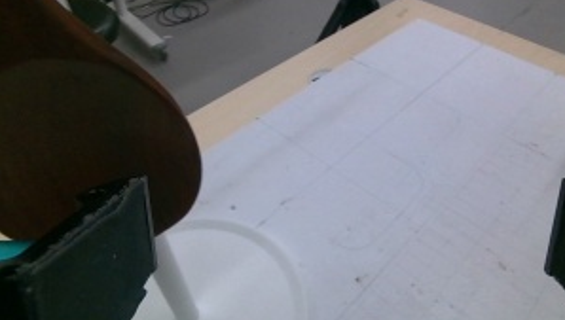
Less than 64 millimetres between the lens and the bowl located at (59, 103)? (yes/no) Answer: No.
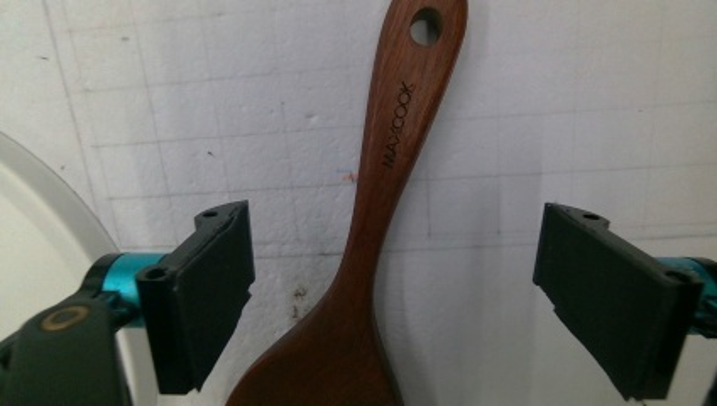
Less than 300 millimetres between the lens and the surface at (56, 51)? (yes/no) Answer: Yes.
